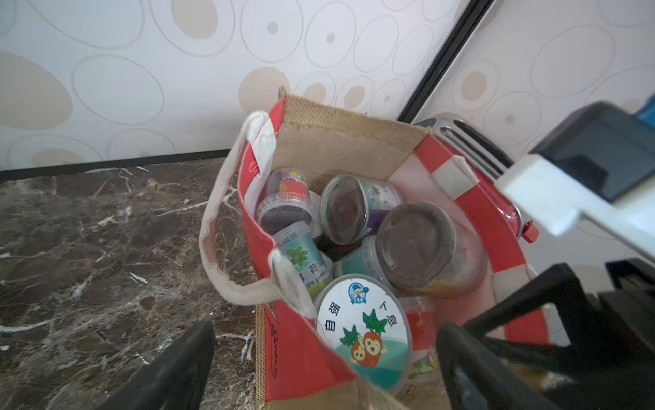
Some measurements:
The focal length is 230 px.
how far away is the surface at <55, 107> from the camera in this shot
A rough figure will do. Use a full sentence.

The surface at <55, 107> has a depth from the camera of 0.32 metres.

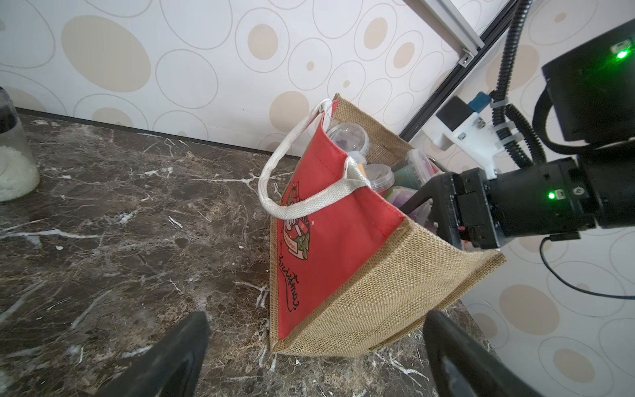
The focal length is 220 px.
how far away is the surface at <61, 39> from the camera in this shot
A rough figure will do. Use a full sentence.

The surface at <61, 39> has a depth from the camera of 0.32 metres.

